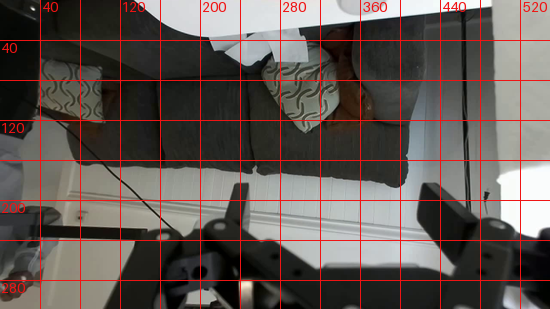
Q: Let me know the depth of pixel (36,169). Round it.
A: 265 centimeters
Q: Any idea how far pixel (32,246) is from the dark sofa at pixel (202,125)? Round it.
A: 115 centimeters
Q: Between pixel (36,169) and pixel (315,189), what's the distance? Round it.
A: 239 centimeters
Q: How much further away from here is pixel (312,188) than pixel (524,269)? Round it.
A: 175 centimeters
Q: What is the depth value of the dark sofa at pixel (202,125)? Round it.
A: 178 centimeters
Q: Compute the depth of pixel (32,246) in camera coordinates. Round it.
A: 69 centimeters
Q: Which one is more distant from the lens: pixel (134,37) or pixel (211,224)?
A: pixel (134,37)
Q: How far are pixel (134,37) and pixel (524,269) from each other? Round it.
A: 143 centimeters
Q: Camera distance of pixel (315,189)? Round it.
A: 186 centimeters
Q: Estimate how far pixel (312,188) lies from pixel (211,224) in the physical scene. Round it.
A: 178 centimeters
